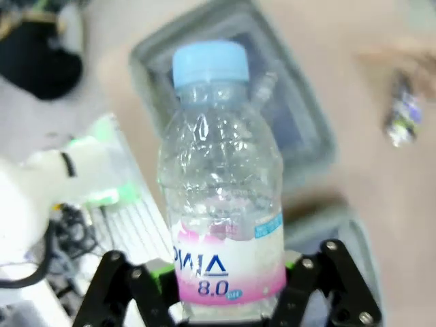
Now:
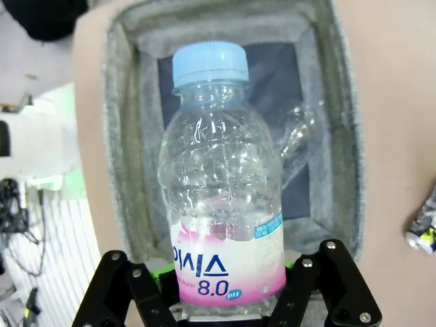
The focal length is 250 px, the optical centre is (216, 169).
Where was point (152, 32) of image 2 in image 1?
[159, 59]
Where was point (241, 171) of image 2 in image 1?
moved
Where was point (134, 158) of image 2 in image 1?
hidden
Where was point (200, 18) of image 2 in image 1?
[186, 40]
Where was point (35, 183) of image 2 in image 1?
[96, 201]
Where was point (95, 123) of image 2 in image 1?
[137, 132]
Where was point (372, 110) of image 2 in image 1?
[322, 59]
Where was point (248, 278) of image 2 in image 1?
moved
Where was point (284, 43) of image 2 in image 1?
[246, 38]
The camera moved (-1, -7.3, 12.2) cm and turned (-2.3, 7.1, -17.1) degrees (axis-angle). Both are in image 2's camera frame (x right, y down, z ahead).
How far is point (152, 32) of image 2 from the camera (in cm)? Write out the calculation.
In image 1: (159, 59)
Lens distortion: too large to triangulate
Estimated depth ≈ 25.8 cm
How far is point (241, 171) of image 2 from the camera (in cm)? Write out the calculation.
In image 1: it moved, so can't triangulate
Estimated depth ≈ 9.1 cm
